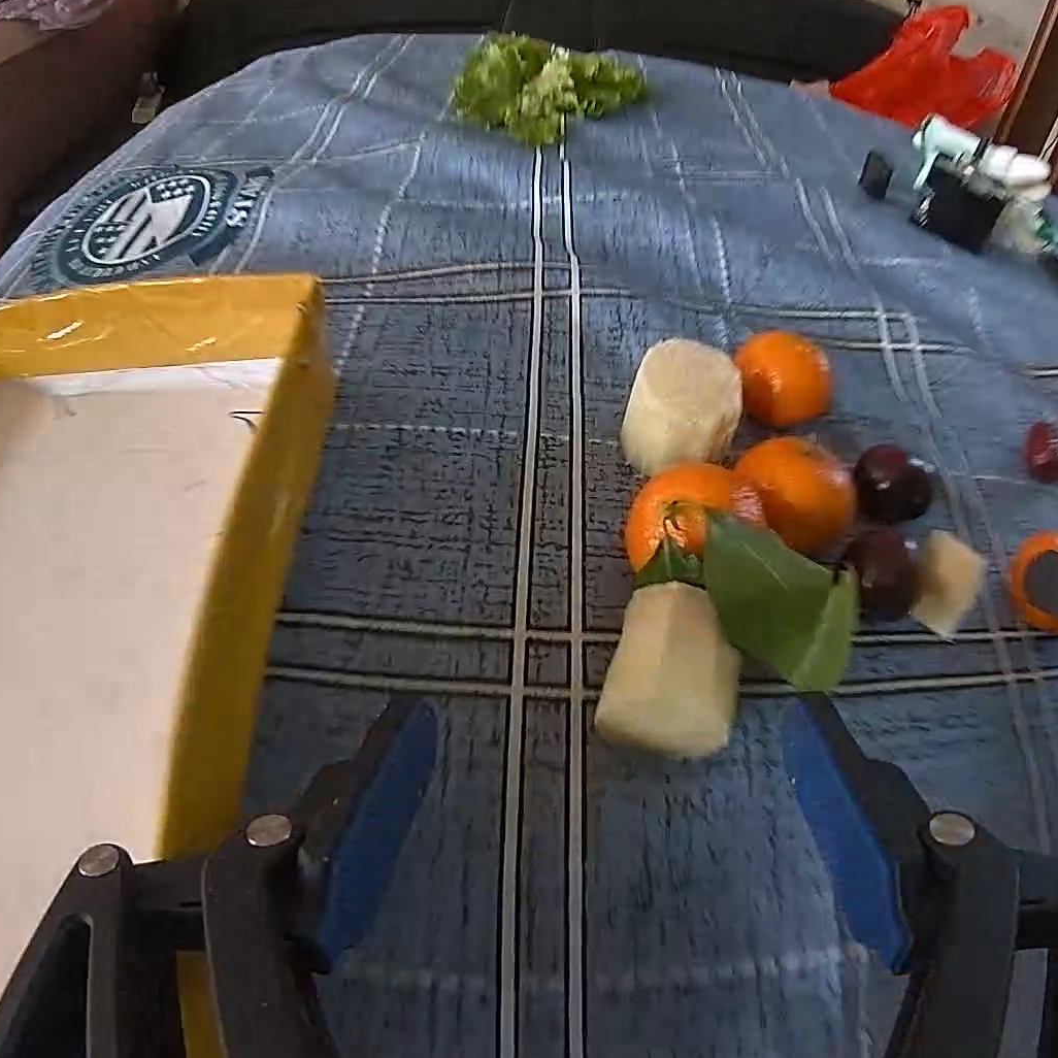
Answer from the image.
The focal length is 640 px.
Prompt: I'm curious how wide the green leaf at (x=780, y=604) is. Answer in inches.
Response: 1.1

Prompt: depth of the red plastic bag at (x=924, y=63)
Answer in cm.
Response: 78.5

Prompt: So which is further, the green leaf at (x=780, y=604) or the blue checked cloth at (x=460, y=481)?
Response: blue checked cloth

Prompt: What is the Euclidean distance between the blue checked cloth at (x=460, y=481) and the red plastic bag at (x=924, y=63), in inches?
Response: 46.2

